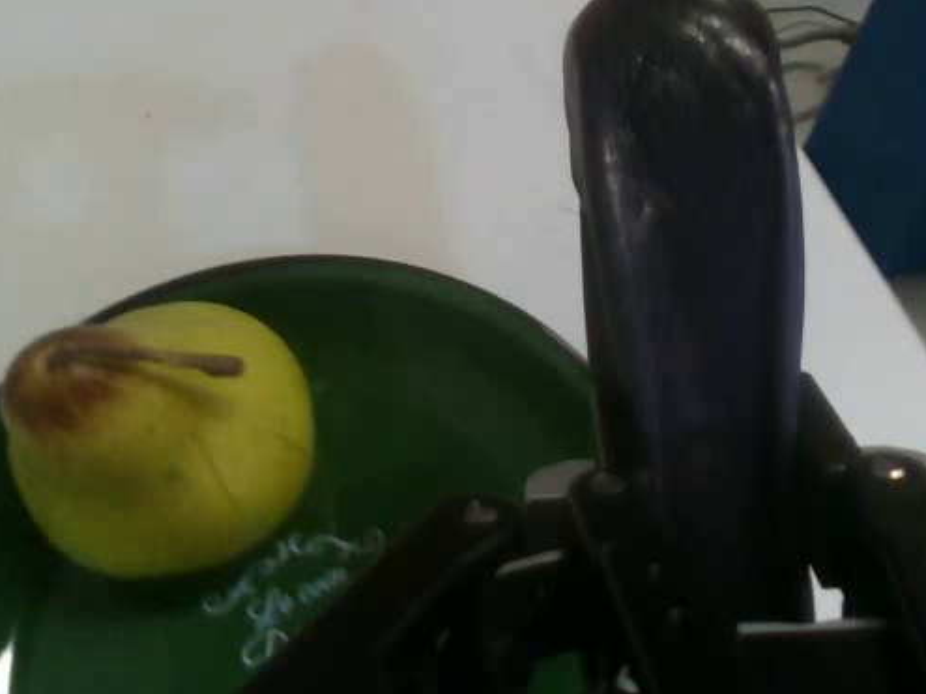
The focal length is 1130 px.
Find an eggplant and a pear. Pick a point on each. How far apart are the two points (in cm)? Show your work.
Eggplant: at (694, 290), depth ≈ 16.2 cm
Pear: at (163, 431), depth ≈ 27.8 cm
Gap in the image plane ≈ 11.6 cm
Depth gap = 27.8 − 16.2 = 11.6 cm
Total distance = √(gap in the image plane² + depth gap²) = √(11.6² + 11.6²) = 16.4 cm
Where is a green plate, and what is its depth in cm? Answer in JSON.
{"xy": [444, 386], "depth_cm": 35.6}
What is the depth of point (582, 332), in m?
0.383
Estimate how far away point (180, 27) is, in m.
0.438
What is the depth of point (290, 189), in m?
0.404
